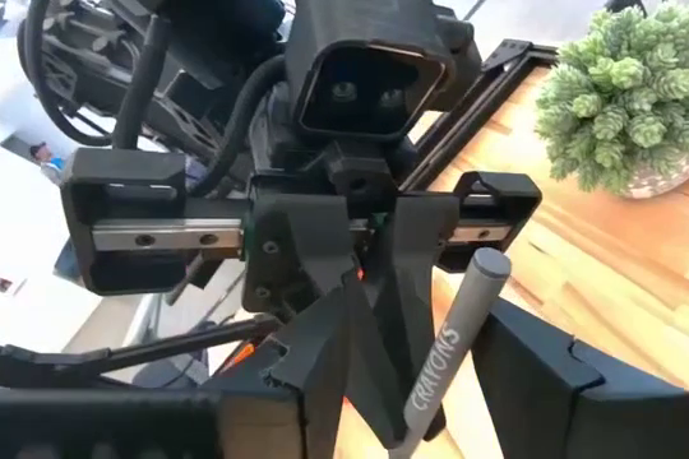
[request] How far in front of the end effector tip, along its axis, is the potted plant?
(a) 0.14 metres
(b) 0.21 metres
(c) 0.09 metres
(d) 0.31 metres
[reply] (b)
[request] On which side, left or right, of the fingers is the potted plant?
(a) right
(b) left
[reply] (a)
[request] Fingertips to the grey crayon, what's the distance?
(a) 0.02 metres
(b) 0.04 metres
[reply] (a)
